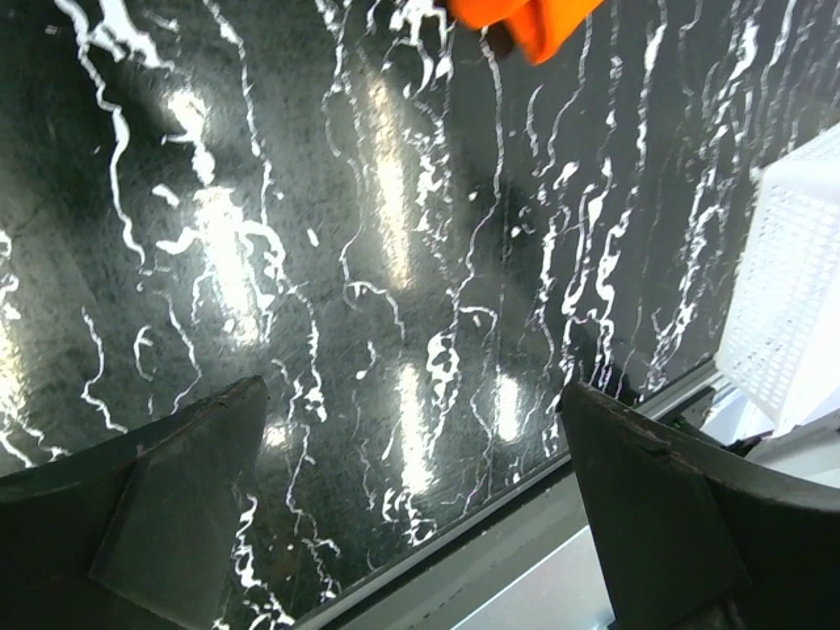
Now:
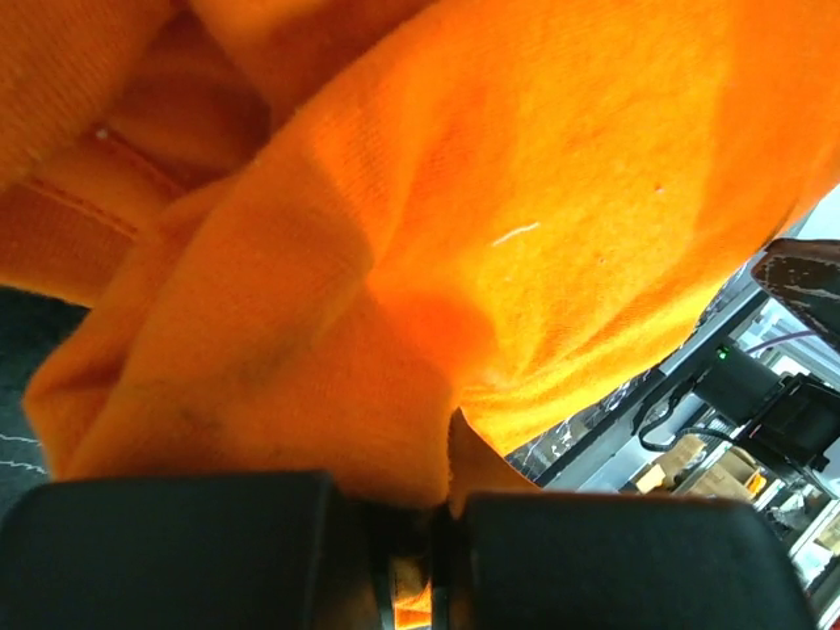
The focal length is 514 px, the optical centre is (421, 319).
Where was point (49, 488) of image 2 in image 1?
on the gripper
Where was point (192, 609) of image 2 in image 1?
on the gripper
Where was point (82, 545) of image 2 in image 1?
on the gripper
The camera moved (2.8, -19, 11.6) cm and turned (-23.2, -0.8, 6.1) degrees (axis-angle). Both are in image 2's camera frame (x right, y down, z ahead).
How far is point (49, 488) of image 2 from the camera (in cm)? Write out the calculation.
Same point in image 1: it moves with the camera, so can't triangulate
Depth ≈ 3.4 cm
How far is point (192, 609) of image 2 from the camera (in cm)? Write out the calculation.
Same point in image 1: it moves with the camera, so can't triangulate
Depth ≈ 3.0 cm
